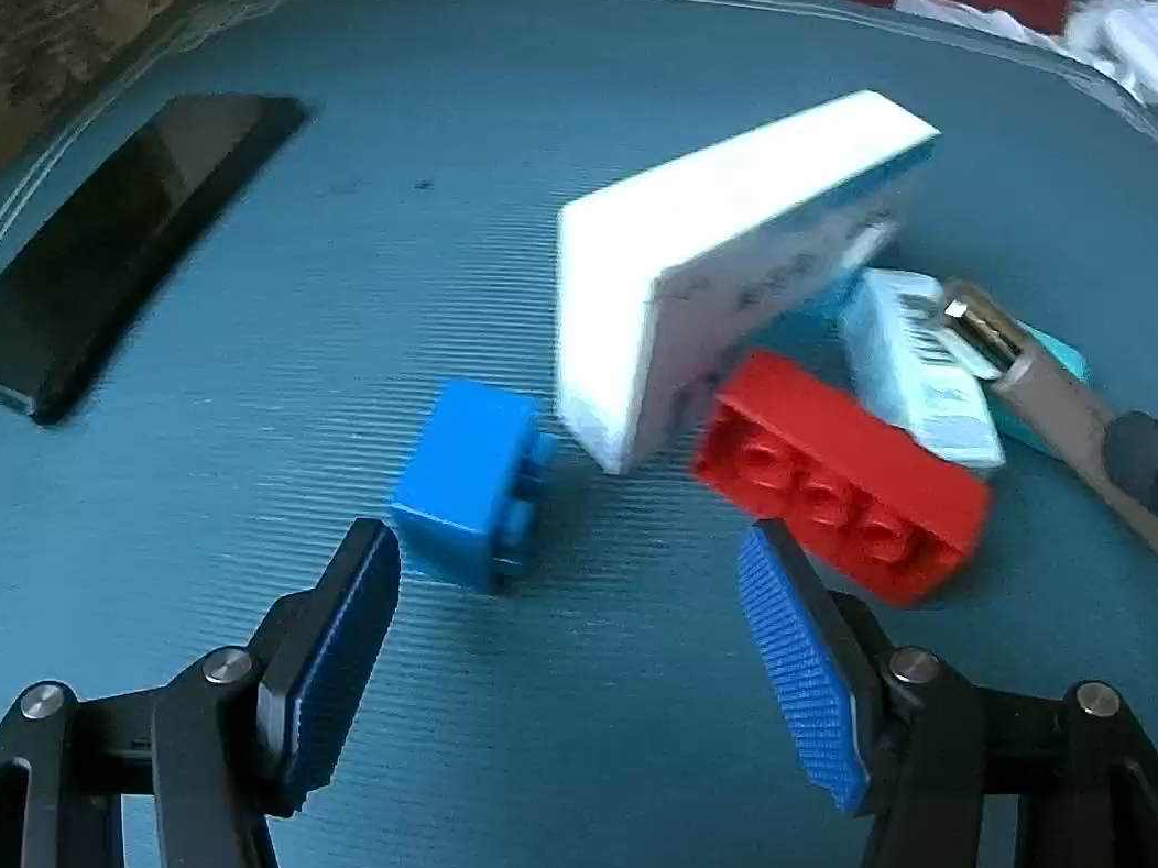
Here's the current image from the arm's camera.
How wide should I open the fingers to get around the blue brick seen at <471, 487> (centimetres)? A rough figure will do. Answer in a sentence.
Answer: From the image, the width of the blue brick seen at <471, 487> is estimated at 3 centimetres.
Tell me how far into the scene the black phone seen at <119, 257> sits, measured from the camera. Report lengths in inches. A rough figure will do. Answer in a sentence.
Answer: The black phone seen at <119, 257> has a depth from the camera of 7 inches.
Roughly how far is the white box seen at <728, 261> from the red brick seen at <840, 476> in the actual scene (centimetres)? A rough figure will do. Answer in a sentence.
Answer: A string stretched from the white box seen at <728, 261> to the red brick seen at <840, 476> would measure 5 centimetres.
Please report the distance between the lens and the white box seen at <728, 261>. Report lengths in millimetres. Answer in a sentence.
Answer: The white box seen at <728, 261> lies at roughly 124 millimetres from the camera.
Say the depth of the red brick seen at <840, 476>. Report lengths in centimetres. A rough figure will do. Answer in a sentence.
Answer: The red brick seen at <840, 476> is at a depth of 13 centimetres.
